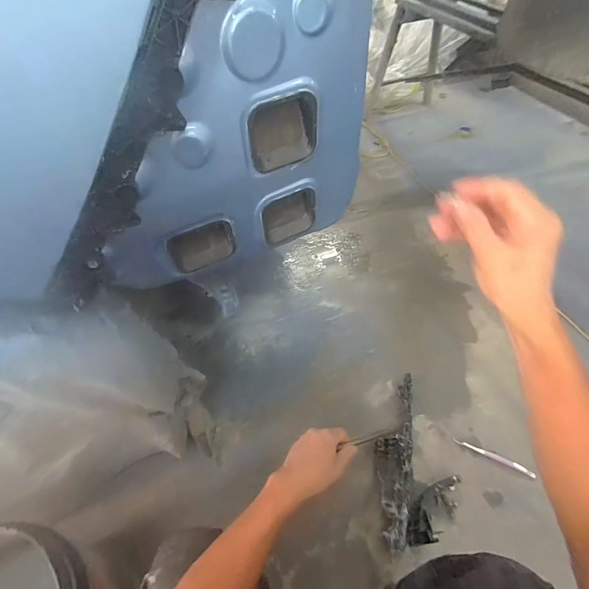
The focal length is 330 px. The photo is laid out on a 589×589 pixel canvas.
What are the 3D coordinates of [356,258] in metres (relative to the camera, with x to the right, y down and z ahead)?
(0.244, -0.140, 1.296)

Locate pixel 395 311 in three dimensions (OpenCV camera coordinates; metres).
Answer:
(0.349, 0.059, 1.140)

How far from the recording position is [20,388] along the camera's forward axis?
0.461 metres

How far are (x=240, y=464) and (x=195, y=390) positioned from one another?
0.238m

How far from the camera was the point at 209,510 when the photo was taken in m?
0.820

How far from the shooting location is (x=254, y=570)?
378mm

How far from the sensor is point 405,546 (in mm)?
708

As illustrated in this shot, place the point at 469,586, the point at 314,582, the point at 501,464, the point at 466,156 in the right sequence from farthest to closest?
the point at 466,156
the point at 501,464
the point at 314,582
the point at 469,586

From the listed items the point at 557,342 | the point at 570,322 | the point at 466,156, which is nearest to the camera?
the point at 557,342

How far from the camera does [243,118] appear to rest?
355 mm

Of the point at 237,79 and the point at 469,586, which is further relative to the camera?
the point at 469,586

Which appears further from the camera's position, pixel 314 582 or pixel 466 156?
pixel 466 156

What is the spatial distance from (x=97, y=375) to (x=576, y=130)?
2.753 meters

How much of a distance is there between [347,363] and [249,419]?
367 mm

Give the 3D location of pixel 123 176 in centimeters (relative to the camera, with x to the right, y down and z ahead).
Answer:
(-15.6, -10.8, 30.1)

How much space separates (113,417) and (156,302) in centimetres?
51.4

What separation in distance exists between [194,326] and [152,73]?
0.940 metres

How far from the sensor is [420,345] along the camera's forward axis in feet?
3.486

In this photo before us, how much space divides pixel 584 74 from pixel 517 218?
3.459 feet

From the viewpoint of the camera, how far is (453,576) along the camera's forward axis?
1.327 ft

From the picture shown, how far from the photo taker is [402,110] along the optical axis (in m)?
2.187

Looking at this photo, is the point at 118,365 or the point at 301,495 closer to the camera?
the point at 301,495

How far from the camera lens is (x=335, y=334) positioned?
1145 mm
